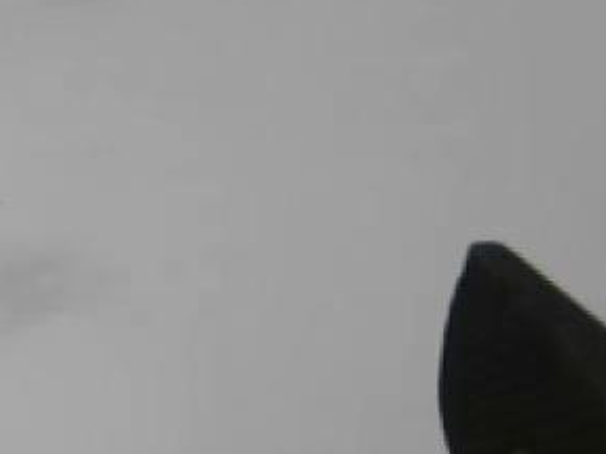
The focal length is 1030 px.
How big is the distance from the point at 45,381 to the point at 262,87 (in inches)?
5.85

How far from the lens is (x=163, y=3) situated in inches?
17.64

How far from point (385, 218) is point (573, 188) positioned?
0.072 metres

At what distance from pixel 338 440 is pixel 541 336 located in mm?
254

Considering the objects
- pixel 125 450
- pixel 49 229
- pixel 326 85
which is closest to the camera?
pixel 125 450

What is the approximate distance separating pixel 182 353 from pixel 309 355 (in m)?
0.044

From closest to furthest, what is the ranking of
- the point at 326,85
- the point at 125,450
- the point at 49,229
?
the point at 125,450
the point at 49,229
the point at 326,85

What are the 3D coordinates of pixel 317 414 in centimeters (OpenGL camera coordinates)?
(0.4, -6.2, -35.3)

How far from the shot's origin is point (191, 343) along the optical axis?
36.5 centimetres

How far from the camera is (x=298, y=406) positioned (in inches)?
13.96

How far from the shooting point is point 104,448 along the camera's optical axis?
13.57 inches

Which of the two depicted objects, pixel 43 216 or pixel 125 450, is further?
pixel 43 216

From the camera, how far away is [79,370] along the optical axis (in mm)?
358

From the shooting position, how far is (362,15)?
447 mm

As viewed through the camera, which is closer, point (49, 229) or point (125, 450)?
point (125, 450)

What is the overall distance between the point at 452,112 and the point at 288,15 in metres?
0.084

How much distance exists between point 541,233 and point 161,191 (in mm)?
142

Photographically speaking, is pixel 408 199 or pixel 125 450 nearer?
pixel 125 450

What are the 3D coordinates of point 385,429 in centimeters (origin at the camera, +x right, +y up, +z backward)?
(2.6, -6.5, -35.1)

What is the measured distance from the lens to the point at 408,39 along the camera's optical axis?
1.444 feet

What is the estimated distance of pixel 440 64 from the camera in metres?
0.434

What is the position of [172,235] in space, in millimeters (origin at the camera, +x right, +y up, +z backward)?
(-49, -3, -387)

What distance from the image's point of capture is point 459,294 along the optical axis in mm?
119
